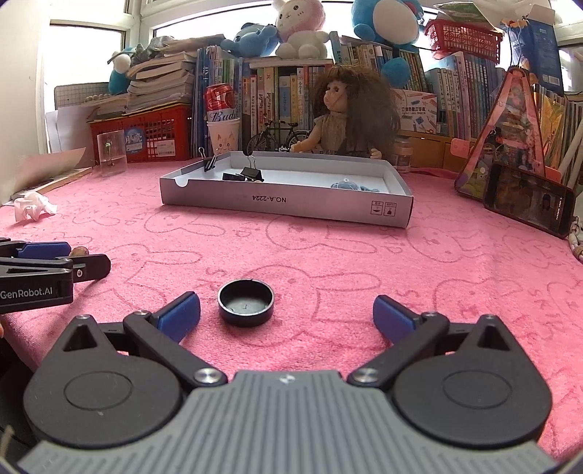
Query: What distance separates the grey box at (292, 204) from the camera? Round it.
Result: 29 centimetres.
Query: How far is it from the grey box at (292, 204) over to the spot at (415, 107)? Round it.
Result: 45 centimetres.
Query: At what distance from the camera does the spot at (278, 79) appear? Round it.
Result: 59 centimetres.
